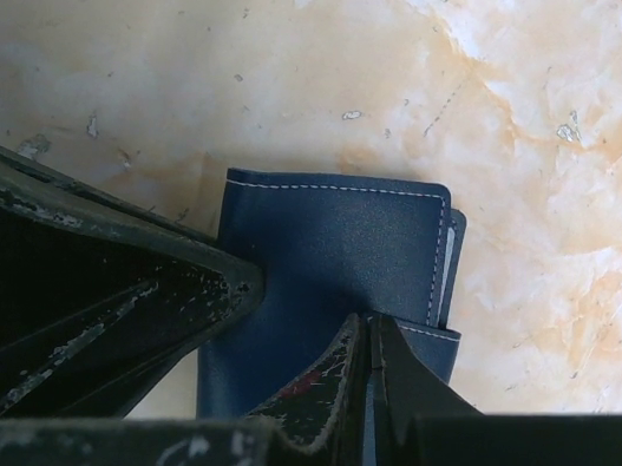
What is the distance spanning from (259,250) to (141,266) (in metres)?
0.037

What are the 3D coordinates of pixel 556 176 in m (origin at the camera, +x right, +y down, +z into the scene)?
(0.093, -0.022, 0.184)

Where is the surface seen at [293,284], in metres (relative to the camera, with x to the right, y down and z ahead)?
(-0.004, 0.015, 0.146)

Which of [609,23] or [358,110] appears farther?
[609,23]

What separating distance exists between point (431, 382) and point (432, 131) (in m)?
0.101

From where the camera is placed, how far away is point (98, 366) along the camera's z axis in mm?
111

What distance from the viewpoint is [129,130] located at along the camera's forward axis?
0.144 m

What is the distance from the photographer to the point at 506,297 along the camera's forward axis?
0.607ft

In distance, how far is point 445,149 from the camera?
0.170 m

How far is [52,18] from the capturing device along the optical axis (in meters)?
0.136

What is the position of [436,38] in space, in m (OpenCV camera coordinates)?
(0.041, -0.063, 0.164)

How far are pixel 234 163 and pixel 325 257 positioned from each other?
1.49 inches

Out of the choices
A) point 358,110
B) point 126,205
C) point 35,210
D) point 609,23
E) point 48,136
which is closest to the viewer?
point 35,210

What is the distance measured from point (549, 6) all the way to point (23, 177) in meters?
0.171

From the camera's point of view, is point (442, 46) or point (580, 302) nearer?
point (442, 46)

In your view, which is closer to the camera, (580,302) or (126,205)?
(126,205)

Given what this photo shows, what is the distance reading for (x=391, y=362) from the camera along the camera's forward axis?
0.336 feet

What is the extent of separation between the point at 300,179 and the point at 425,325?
0.060m

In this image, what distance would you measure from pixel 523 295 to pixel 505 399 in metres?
0.042

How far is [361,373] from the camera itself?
0.381 ft

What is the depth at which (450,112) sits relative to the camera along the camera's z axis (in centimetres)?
16.9

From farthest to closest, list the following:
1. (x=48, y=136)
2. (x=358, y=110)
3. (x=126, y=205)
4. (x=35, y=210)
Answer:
(x=358, y=110), (x=48, y=136), (x=126, y=205), (x=35, y=210)

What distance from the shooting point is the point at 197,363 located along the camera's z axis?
152 mm
